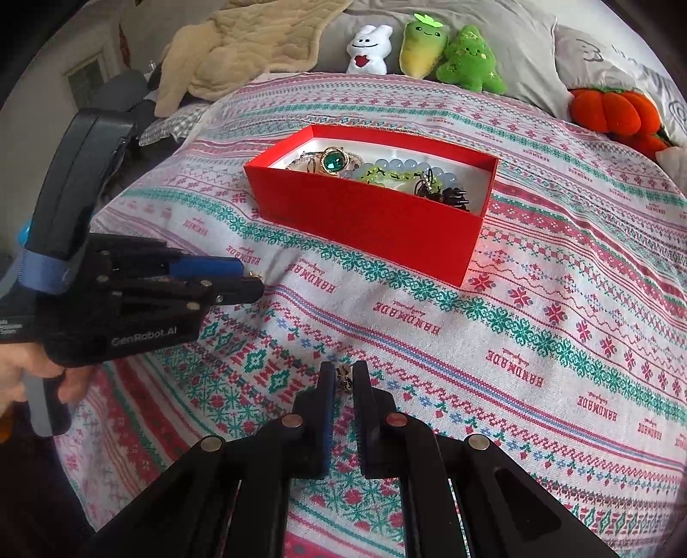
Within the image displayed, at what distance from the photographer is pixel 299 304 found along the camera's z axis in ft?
0.534

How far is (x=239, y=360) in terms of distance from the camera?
137 mm

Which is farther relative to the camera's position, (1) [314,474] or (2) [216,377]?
(2) [216,377]

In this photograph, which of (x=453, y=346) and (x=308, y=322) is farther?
(x=308, y=322)

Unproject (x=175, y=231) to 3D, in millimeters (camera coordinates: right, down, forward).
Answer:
(-168, -70, 217)

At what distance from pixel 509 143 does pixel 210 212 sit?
1.220 feet

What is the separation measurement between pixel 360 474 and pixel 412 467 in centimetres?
5.5

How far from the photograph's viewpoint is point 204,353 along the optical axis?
0.147 m

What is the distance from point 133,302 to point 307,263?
11.4cm

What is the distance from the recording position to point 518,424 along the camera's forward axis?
10.6cm

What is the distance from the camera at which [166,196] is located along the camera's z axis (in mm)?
250

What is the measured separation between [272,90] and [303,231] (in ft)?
1.659

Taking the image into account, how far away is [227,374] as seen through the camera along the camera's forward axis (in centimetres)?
13.2

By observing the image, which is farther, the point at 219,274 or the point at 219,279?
the point at 219,274

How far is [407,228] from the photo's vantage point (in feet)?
0.479

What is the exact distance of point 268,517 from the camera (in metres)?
0.041

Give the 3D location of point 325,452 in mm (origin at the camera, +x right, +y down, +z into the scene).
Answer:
(-6, 44, 68)
